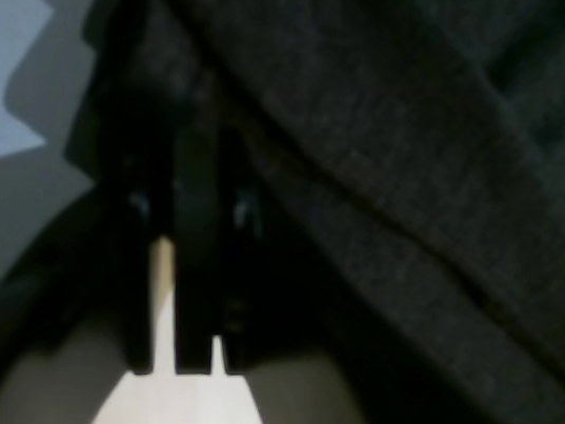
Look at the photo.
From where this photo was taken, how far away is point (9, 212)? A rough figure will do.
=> About 0.10 metres
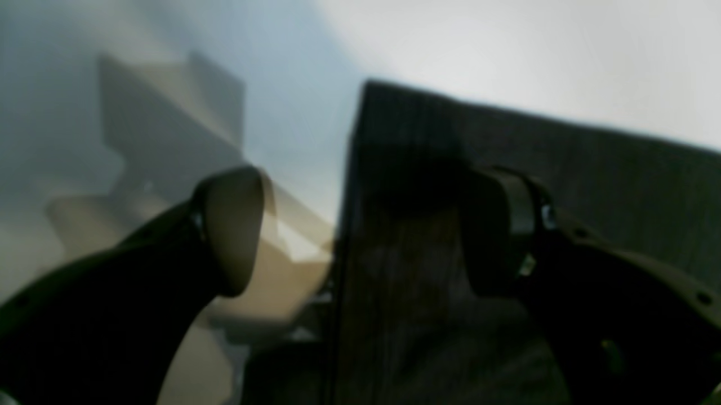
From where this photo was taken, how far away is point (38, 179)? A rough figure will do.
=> About 0.11 metres
